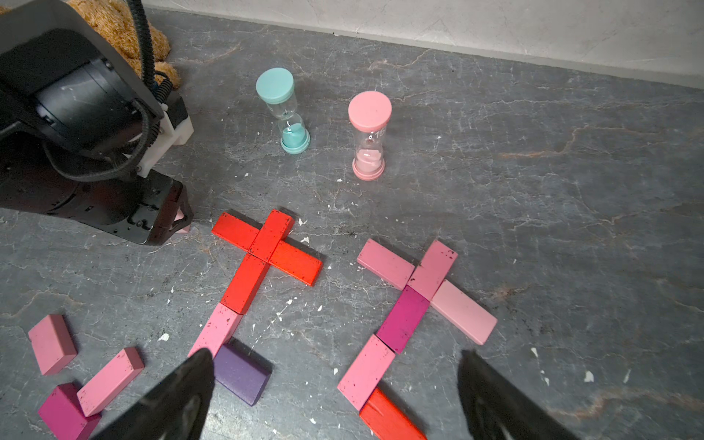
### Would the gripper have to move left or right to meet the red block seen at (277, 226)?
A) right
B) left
B)

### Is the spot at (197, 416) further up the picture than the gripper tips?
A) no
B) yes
A)

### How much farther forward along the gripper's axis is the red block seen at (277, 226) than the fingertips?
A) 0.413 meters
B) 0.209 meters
B)

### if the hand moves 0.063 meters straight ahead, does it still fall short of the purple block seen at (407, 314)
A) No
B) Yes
B)

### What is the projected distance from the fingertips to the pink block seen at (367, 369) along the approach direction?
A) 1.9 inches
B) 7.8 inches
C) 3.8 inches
C)

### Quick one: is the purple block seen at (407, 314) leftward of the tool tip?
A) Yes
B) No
B)

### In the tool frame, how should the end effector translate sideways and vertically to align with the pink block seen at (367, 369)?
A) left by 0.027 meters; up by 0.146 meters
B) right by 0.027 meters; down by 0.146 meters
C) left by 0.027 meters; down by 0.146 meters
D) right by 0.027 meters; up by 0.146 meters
B)

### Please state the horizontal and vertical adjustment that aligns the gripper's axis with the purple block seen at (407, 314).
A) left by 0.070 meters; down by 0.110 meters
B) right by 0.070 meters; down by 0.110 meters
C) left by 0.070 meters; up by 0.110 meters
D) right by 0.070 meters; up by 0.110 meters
B)

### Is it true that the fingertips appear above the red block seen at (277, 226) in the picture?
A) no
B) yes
A)

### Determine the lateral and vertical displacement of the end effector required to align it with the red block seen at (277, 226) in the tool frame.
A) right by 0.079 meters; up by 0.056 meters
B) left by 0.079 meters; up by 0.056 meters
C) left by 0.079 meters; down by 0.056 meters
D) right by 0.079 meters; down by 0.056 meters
C)

